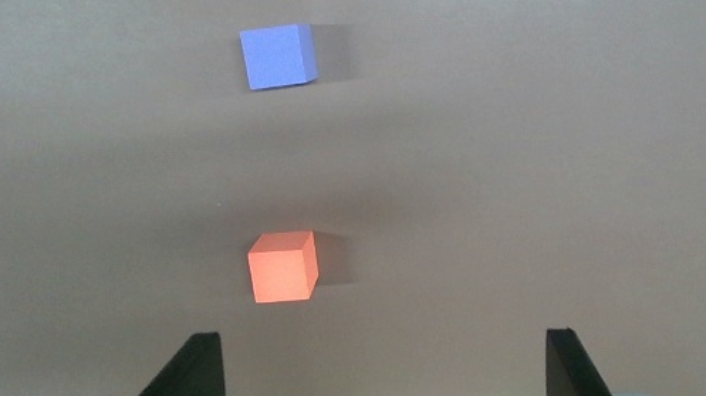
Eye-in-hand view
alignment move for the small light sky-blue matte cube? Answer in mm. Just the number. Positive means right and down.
-129, -96

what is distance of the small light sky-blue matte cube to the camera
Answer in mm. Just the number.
563

